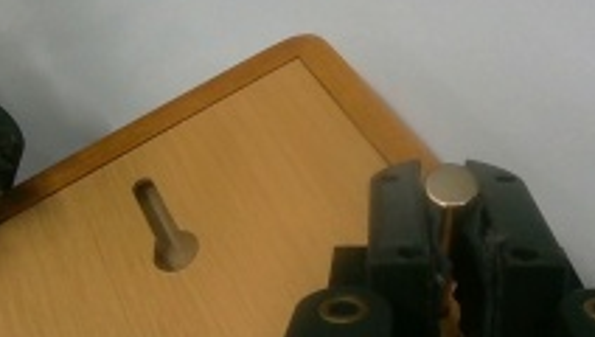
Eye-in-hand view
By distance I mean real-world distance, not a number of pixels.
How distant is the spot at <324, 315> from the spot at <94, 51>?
171 millimeters.
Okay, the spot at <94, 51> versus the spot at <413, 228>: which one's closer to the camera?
The spot at <413, 228>.
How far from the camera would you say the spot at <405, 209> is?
87 millimeters.
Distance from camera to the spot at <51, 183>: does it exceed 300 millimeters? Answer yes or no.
No.
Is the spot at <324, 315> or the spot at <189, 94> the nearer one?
The spot at <324, 315>.
